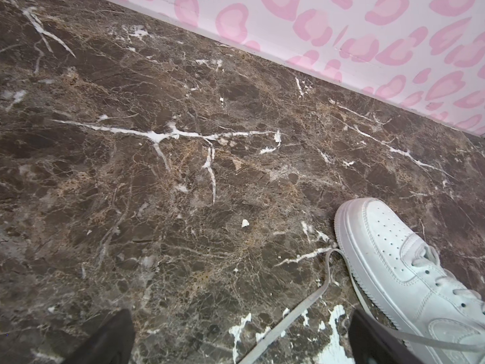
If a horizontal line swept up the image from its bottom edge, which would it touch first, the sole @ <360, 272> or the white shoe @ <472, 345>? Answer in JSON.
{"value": "the white shoe"}
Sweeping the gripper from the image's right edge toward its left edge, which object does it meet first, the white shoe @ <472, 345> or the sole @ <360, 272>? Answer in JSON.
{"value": "the white shoe"}
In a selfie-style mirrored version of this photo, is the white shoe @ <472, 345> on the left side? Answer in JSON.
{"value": "yes"}
